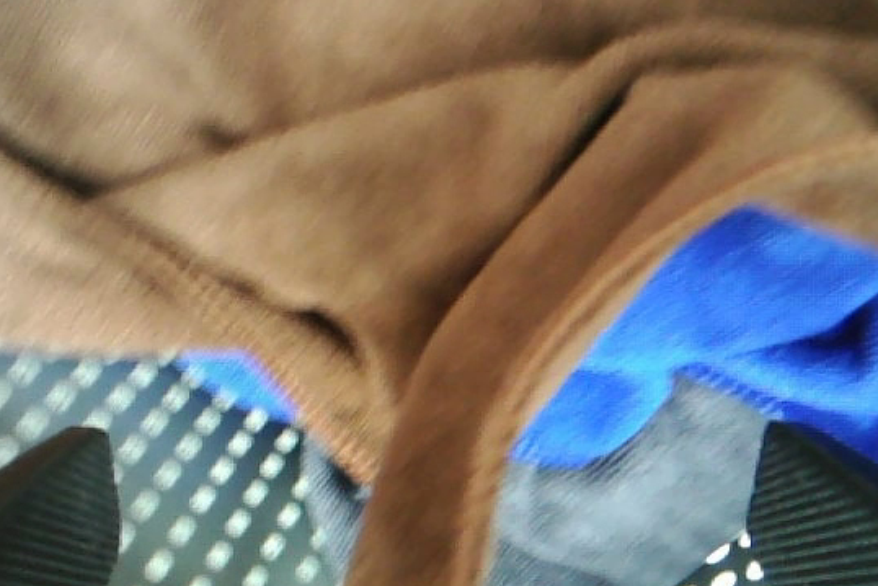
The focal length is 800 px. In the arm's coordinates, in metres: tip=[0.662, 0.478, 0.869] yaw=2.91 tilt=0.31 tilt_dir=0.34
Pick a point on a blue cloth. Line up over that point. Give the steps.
Blue cloth: at (766, 322)
Spot straight below the gripper: (433, 483)
Error right in the image ≈ 0.051 m
Error up in the image ≈ 0.002 m
Image right, in the arm's axes = (cos(yaw), sin(yaw)) = (cos(2.91), sin(2.91)) = (-0.973, 0.230)
Image up, in the arm's axes = (-sin(yaw), cos(yaw)) = (-0.230, -0.973)
Move = error right × image right + error up × image up = 0.051 × (-0.973, 0.230) + 0.002 × (-0.230, -0.973) = (-0.050, 0.010) m
Target = tip + move = (0.662, 0.478) + (-0.050, 0.010) = (0.612, 0.488) m
Length of the move = √((-0.050)² + 0.010²) = 0.051 m
Lined up before the move (within 0.02 m)? 0.051 ≥ 0.02, so no
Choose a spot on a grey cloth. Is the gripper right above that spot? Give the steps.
Grey cloth: at (632, 505)
Spot straight below the gripper: (433, 483)
Error right in the image ≈ 0.034 m
Error up in the image ≈ -0.057 m
Image right, in the arm's axes = (cos(yaw), sin(yaw)) = (cos(2.91), sin(2.91)) = (-0.973, 0.230)
Image up, in the arm's axes = (-sin(yaw), cos(yaw)) = (-0.230, -0.973)
Move = error right × image right + error up × image up = 0.034 × (-0.973, 0.230) + (-0.057) × (-0.230, -0.973) = (-0.020, 0.063) m
Target = tip + move = (0.662, 0.478) + (-0.020, 0.063) = (0.642, 0.541) m
Length of the move = √((-0.020)² + 0.063²) = 0.066 m
Lined up (within 0.02 m)? 0.066 ≥ 0.02, so no
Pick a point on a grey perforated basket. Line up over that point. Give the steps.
Grey perforated basket: at (193, 567)
Spot straight below the gripper: (433, 483)
Error right in the image ≈ -0.063 m
Error up in the image ≈ -0.069 m
Image right, in the arm's axes = (cos(yaw), sin(yaw)) = (cos(2.91), sin(2.91)) = (-0.973, 0.230)
Image up, in the arm's axes = (-sin(yaw), cos(yaw)) = (-0.230, -0.973)
Move = error right × image right + error up × image up = -0.063 × (-0.973, 0.230) + (-0.069) × (-0.230, -0.973) = (0.077, 0.053) m
Target = tip + move = (0.662, 0.478) + (0.077, 0.053) = (0.739, 0.531) m
Length of the move = √(0.077² + 0.053²) = 0.093 m
Lined up before the move (within 0.02 m)? 0.093 ≥ 0.02, so no
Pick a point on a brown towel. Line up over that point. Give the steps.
Brown towel: at (325, 162)
Spot straight below the gripper: (433, 483)
Error right in the image ≈ -0.041 m
Error up in the image ≈ 0.021 m
Image right, in the arm's axes = (cos(yaw), sin(yaw)) = (cos(2.91), sin(2.91)) = (-0.973, 0.230)
Image up, in the arm's axes = (-sin(yaw), cos(yaw)) = (-0.230, -0.973)
Move = error right × image right + error up × image up = -0.041 × (-0.973, 0.230) + 0.021 × (-0.230, -0.973) = (0.035, -0.030) m
Target = tip + move = (0.662, 0.478) + (0.035, -0.030) = (0.697, 0.448) m
Length of the move = √(0.035² + (-0.030)²) = 0.046 m
Lined up before the move (within 0.02 m)? 0.046 ≥ 0.02, so no
